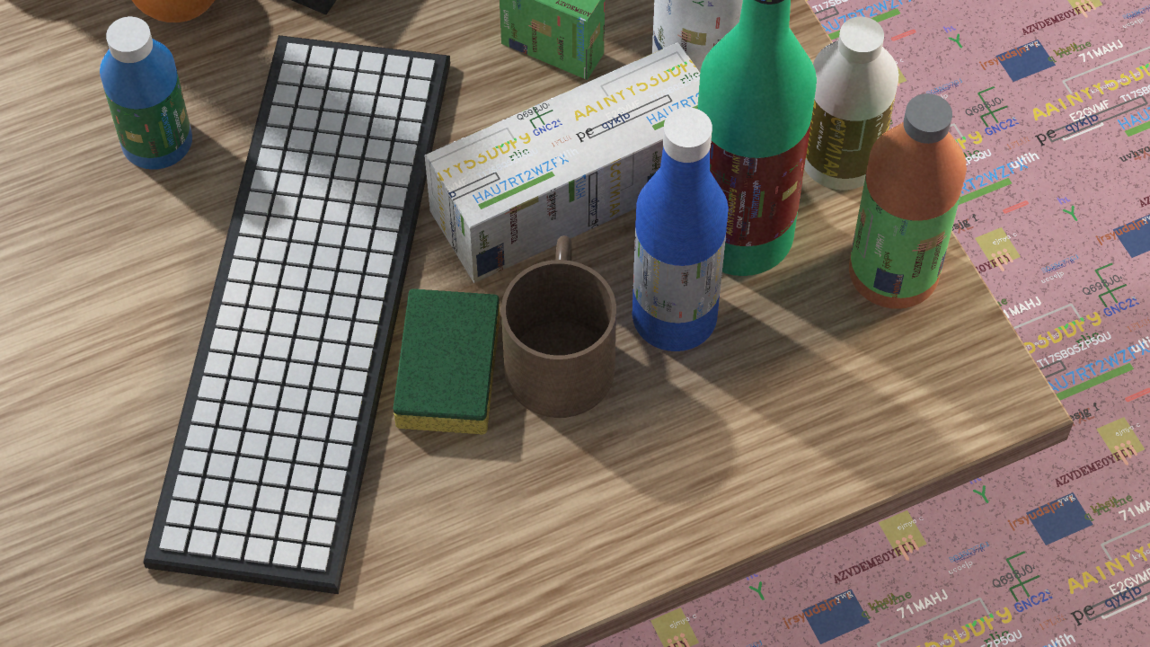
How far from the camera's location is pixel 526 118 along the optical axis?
1.675 meters

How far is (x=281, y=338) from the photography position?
5.423 feet

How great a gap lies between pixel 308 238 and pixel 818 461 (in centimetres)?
39.2

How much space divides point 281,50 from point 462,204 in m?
0.232

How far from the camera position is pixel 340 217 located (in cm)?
170.2

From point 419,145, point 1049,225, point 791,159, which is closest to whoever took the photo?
point 791,159

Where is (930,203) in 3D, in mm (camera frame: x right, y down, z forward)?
(233, -79, 1567)

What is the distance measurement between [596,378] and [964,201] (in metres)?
1.134

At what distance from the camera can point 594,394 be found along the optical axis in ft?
5.347

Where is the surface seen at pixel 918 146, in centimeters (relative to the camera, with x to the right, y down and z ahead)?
(22.2, -11.4, 154.3)

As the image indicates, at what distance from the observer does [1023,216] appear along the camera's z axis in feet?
8.670

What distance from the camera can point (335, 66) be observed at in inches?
69.63

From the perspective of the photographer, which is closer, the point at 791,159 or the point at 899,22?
the point at 791,159

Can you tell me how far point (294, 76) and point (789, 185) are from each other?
0.392 m

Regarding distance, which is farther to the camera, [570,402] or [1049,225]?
[1049,225]

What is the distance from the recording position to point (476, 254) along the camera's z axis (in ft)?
5.457

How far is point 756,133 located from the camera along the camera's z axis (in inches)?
60.74
